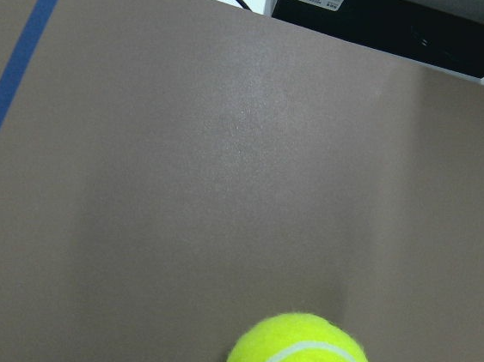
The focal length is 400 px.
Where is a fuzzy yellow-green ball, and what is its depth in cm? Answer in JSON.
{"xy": [295, 353], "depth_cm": 16.2}
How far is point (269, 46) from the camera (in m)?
0.25
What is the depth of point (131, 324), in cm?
19.9
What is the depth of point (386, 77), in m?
0.27
